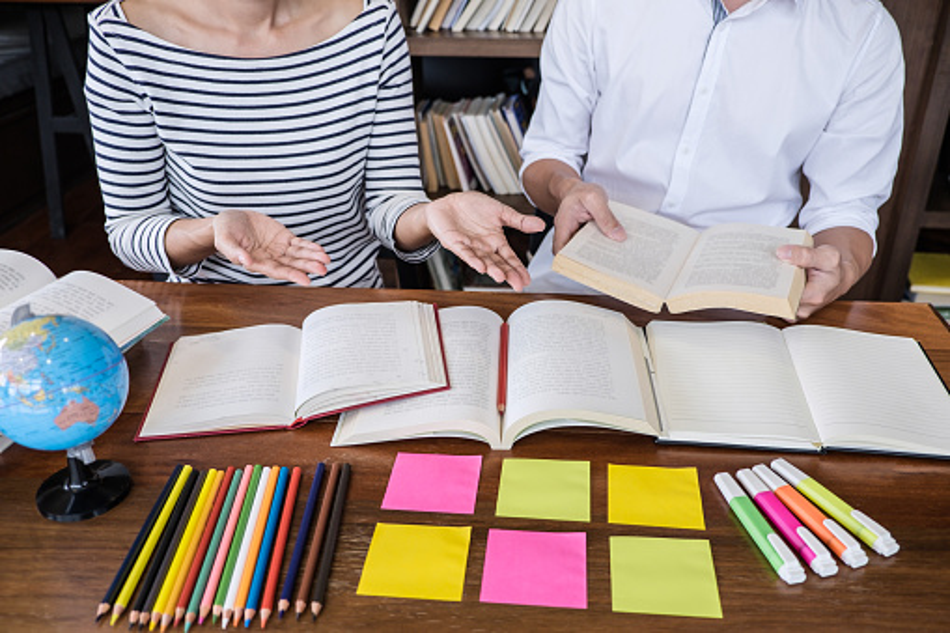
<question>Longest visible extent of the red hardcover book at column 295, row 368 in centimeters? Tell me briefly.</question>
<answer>around 28.3 cm</answer>
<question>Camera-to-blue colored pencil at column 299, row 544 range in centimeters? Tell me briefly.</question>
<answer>Maybe 99.7 cm.</answer>
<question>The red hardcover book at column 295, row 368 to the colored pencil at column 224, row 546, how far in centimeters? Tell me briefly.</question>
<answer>~26.3 cm</answer>
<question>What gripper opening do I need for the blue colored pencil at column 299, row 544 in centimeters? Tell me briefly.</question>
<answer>Just about 0.7 cm.</answer>
